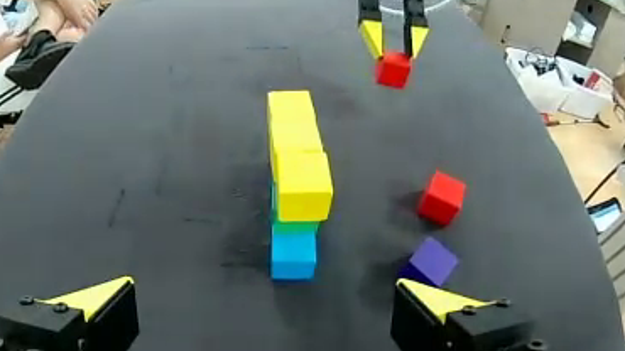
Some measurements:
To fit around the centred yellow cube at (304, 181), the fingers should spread 3.1 centimeters.
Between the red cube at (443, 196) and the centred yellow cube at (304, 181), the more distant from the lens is the red cube.
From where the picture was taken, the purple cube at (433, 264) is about 22.4 centimeters away.
